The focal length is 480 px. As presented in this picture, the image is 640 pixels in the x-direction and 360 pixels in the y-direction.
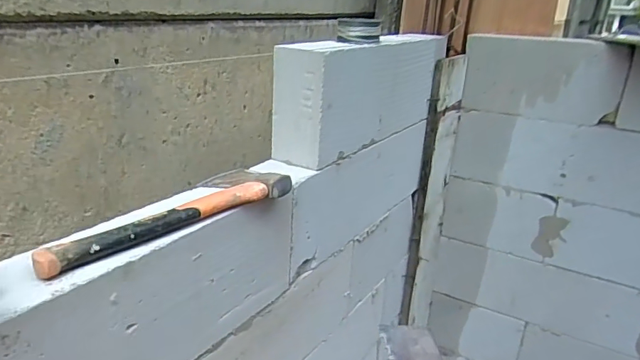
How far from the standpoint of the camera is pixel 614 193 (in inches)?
49.20

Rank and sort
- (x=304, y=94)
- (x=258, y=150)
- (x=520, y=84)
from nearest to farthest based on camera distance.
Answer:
1. (x=304, y=94)
2. (x=258, y=150)
3. (x=520, y=84)

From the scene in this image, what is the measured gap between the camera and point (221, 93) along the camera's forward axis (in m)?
0.97

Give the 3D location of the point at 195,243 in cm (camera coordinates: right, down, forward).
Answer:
(-15.8, 8.1, 59.8)

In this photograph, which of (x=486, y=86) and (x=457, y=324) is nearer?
(x=486, y=86)

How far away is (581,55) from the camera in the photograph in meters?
1.18

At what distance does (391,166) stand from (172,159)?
1.591 ft

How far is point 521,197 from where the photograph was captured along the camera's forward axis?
1.38 metres

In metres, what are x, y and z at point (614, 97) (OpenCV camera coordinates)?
(0.689, -0.192, 1.153)

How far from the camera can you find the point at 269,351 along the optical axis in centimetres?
81.6

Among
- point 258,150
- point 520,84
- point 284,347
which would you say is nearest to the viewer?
point 284,347

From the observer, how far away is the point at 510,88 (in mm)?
1309

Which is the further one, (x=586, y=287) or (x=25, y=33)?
(x=586, y=287)

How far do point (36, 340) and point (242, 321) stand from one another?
13.35 inches

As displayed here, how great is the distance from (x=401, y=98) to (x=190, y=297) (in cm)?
65.4

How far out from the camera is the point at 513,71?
51.11 inches

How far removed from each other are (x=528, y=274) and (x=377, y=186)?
2.233 ft

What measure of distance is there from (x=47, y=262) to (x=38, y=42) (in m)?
0.34

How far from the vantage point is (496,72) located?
1329 millimetres

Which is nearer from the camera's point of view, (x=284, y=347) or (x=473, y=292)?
(x=284, y=347)

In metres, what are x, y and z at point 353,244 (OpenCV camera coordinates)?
(0.070, 0.139, 1.028)

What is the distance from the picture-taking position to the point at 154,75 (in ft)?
2.68

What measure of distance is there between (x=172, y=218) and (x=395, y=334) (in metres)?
0.30
